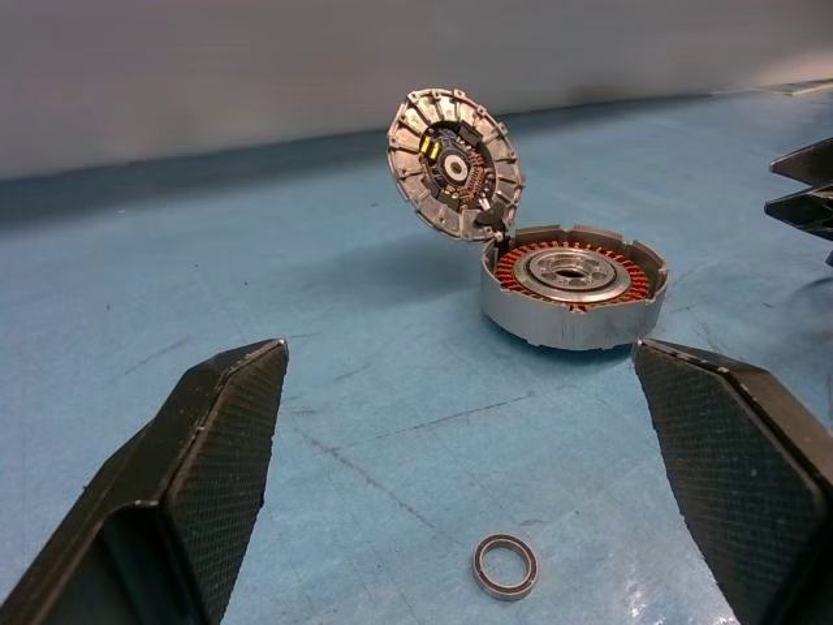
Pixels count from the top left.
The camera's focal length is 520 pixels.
estimated width of the lid:
3 inches.
